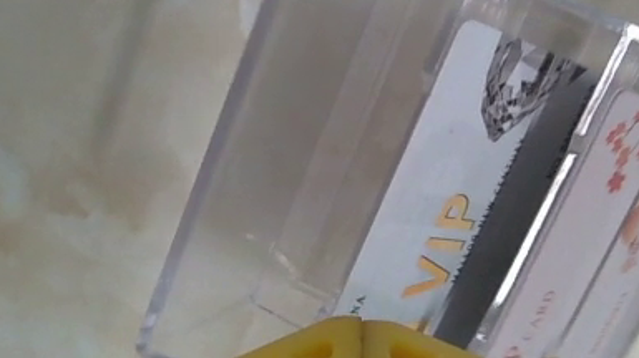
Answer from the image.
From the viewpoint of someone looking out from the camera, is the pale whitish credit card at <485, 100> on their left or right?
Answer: right
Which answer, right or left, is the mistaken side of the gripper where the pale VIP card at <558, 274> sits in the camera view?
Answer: left
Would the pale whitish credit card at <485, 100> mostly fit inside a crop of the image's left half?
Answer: no
